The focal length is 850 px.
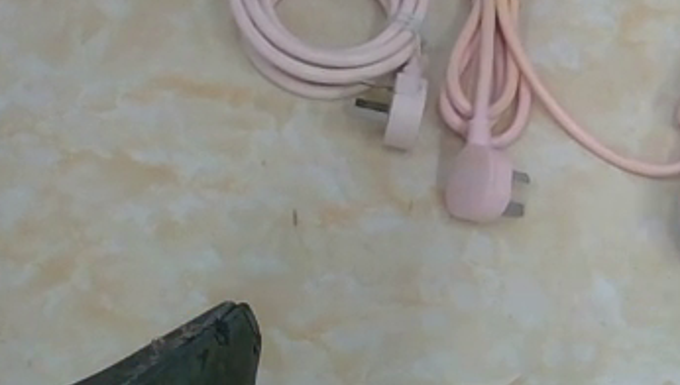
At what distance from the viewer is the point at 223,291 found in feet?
1.319

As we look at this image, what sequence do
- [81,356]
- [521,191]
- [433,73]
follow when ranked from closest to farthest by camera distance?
[81,356] < [521,191] < [433,73]

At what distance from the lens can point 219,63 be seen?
1.505ft

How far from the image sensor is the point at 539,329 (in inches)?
15.31

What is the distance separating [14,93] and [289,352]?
0.191 metres

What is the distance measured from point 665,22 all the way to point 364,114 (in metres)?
0.186

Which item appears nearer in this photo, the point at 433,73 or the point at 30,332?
the point at 30,332

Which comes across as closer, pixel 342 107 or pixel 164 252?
pixel 164 252

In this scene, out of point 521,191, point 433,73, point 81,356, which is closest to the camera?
point 81,356

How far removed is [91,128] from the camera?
0.442 m

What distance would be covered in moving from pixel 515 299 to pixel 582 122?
0.358ft

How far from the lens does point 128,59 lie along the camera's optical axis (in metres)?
0.460

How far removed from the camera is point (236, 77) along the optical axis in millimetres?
455

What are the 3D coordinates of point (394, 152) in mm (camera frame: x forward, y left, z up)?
(433, -29, 20)

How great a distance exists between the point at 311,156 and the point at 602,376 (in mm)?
178

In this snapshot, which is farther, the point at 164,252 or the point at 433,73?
the point at 433,73

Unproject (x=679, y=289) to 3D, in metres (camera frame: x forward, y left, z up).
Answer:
(0.395, -0.166, -0.048)

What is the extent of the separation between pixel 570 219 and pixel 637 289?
0.159 ft

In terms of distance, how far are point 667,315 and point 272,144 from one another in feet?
0.696

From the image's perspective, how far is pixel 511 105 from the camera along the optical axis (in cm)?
44.3

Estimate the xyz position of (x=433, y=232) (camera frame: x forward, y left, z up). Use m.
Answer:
(0.413, -0.046, -0.020)

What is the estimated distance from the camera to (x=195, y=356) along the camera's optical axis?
0.126 meters

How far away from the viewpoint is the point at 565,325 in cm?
38.9
